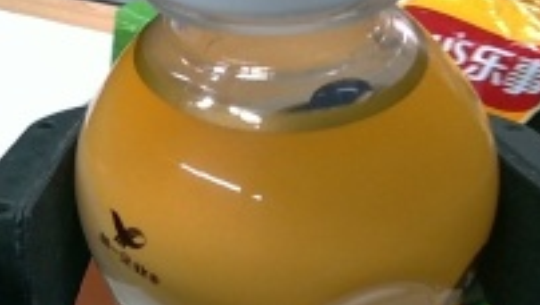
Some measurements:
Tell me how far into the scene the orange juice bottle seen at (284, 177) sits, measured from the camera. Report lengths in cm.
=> 6.6 centimeters
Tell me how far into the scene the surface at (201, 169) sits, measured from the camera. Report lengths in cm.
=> 6.7 centimeters
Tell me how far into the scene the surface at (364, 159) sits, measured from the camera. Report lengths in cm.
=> 6.8 centimeters
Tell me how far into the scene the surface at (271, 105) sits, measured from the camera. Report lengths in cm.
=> 6.7 centimeters
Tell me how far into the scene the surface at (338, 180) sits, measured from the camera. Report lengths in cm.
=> 6.7 centimeters
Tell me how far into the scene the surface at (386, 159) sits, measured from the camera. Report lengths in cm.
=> 6.9 centimeters
